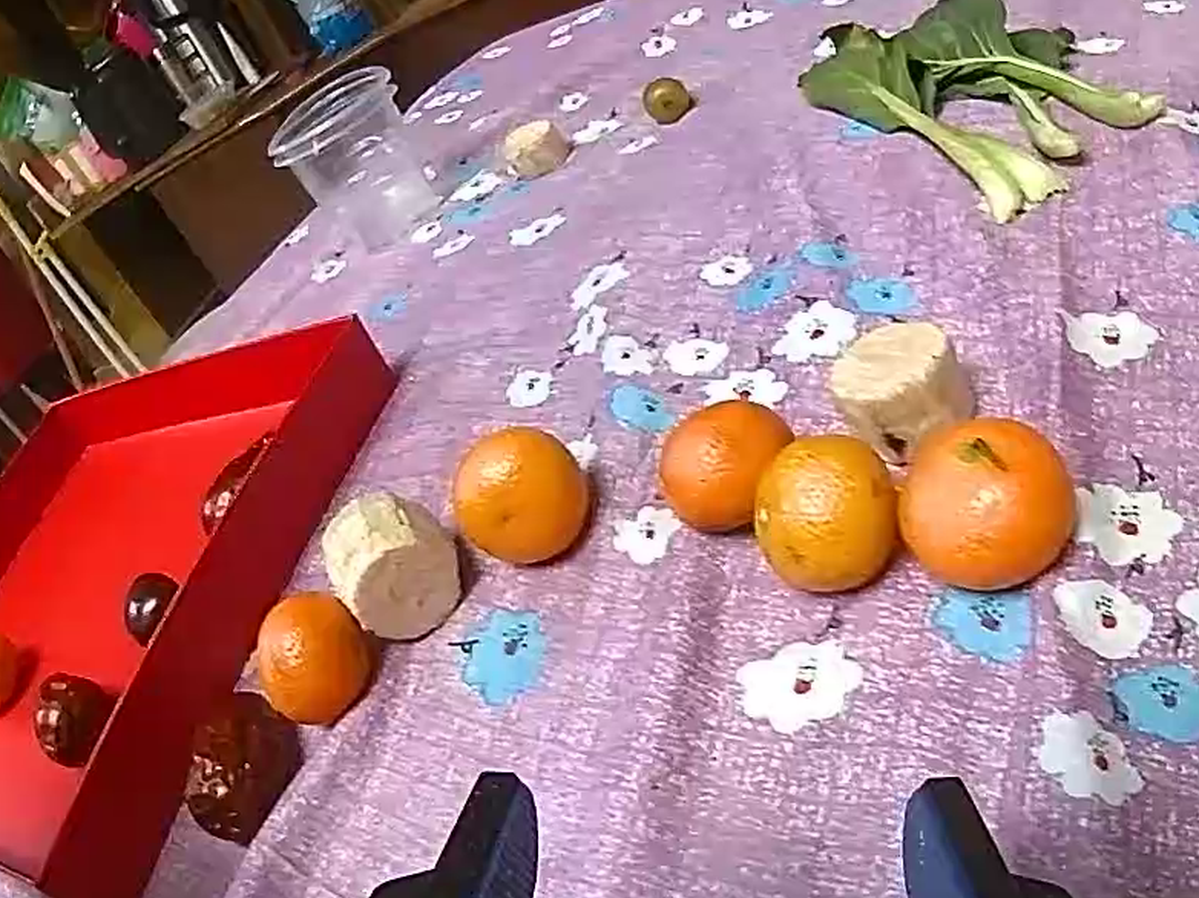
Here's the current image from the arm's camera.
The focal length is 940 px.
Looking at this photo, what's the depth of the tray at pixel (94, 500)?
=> 38.5cm, roughly.
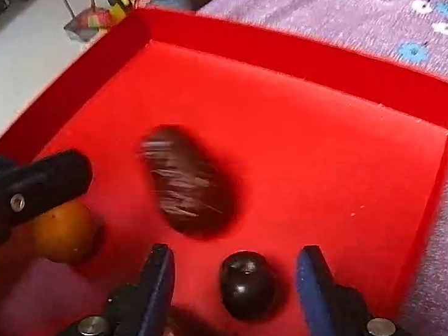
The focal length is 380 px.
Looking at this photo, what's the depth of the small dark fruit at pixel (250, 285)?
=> 13.7cm, roughly.
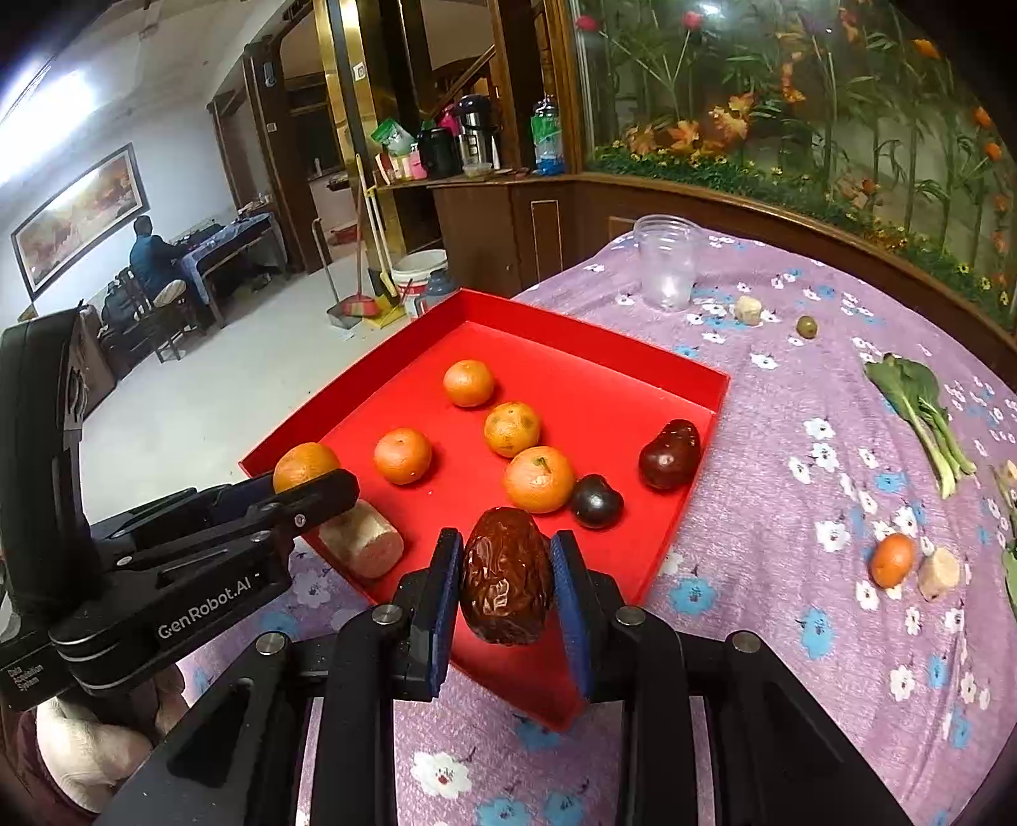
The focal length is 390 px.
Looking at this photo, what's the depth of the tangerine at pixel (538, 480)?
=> 19.4cm, roughly.
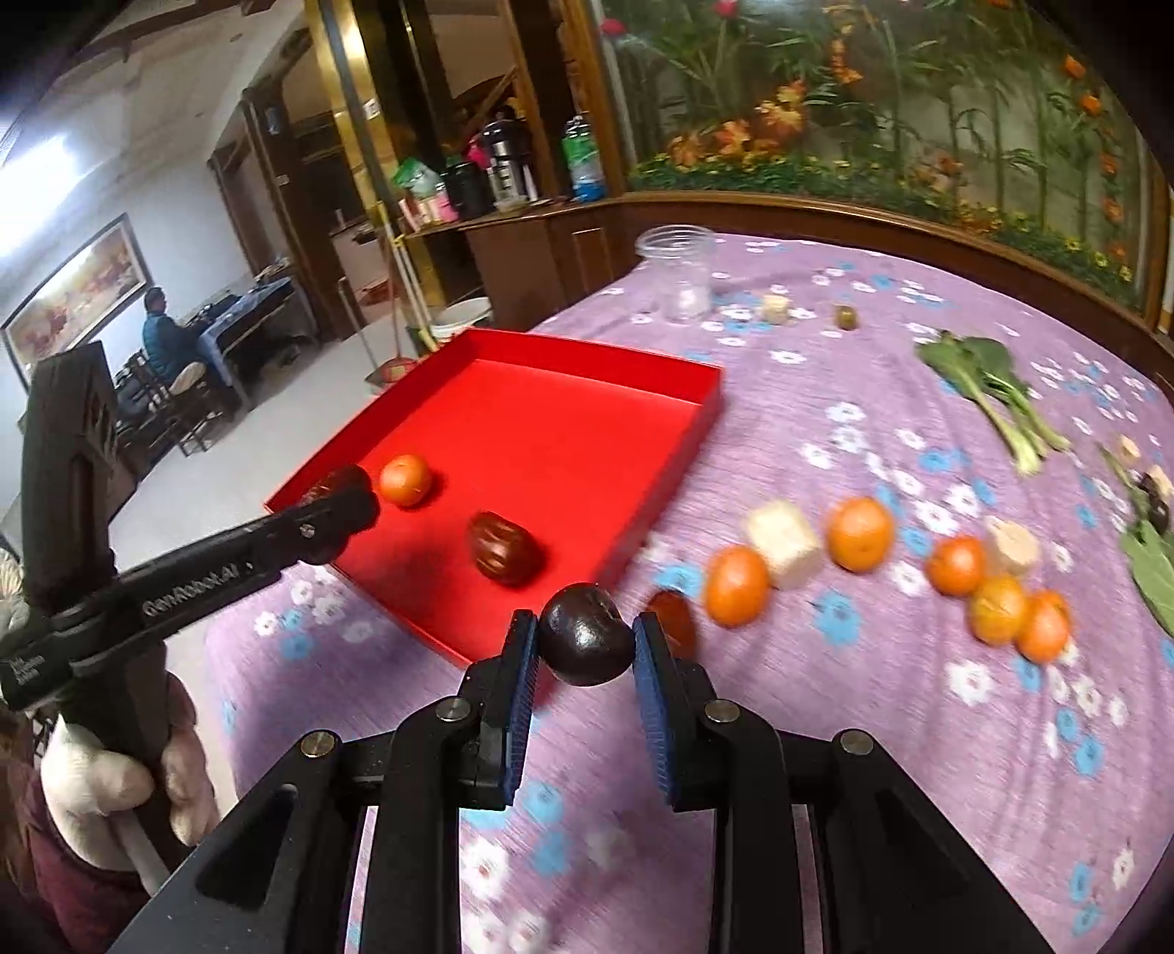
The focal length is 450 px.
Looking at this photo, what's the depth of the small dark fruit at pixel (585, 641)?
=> 10.9cm, roughly.
